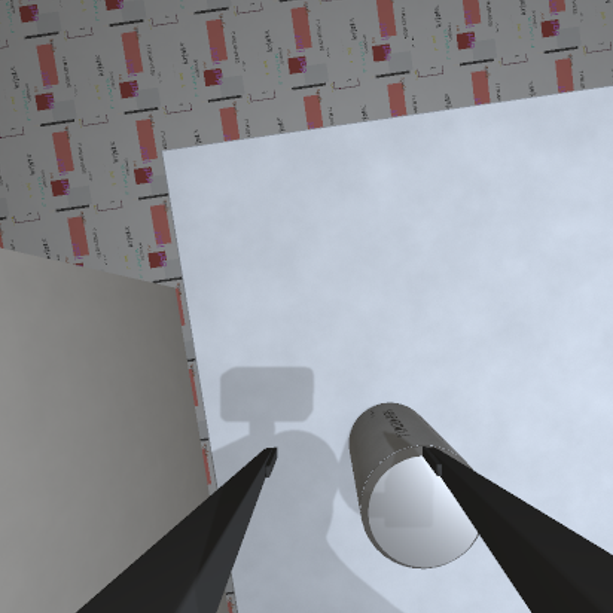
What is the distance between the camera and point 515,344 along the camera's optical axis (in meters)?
0.275

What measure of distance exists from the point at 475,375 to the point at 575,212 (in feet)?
0.556

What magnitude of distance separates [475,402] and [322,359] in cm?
14.5

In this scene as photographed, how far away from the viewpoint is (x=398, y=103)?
106.9 centimetres

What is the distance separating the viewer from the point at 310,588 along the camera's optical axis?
275mm

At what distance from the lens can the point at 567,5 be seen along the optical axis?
3.445 feet

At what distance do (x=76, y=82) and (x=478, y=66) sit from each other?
1.261 m

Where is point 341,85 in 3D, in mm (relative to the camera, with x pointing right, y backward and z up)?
(119, -1085, 682)

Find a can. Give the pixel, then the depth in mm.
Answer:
(406, 490), 170 mm

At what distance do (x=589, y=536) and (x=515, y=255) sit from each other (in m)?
0.270

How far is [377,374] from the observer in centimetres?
28.3

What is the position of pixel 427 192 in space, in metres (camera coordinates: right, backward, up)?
(0.109, -0.289, 0.098)

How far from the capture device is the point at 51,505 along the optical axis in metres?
0.506

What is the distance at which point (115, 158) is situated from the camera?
1121 mm

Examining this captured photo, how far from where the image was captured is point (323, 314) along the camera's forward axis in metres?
0.289
